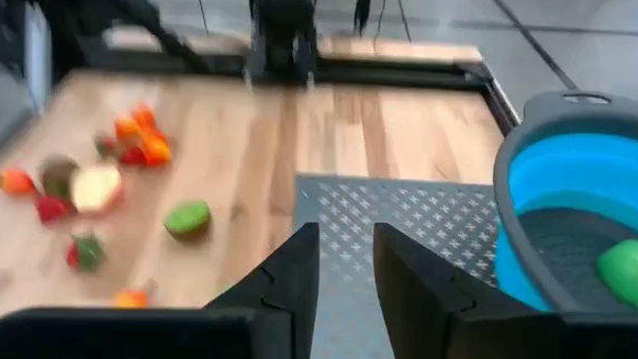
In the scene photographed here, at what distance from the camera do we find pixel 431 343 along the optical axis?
6.6cm

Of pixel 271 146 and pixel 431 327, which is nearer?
pixel 431 327

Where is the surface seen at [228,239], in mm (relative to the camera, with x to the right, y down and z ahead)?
(-104, 70, 410)

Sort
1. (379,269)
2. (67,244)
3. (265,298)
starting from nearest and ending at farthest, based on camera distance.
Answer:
(265,298) → (379,269) → (67,244)

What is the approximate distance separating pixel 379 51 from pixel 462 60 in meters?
0.16

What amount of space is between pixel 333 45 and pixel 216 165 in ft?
1.23

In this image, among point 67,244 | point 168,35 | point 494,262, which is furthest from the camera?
point 168,35

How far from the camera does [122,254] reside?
15.28 inches

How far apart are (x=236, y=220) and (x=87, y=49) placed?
46.8cm

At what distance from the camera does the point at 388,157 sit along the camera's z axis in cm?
52.5

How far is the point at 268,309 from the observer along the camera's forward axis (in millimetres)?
58

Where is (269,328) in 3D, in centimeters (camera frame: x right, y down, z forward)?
(-0.6, 1.8, 4.2)

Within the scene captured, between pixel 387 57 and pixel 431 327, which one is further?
pixel 387 57

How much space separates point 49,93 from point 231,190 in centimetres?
36.9

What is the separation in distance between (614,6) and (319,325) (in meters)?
4.66

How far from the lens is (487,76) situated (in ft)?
2.17

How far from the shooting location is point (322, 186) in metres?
0.29

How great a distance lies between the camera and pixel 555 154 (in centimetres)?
26.9

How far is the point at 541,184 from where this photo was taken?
0.910 feet

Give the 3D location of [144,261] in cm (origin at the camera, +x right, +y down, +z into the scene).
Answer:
(-18.9, 8.9, 38.4)

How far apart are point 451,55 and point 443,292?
74.6 cm

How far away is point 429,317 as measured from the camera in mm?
66
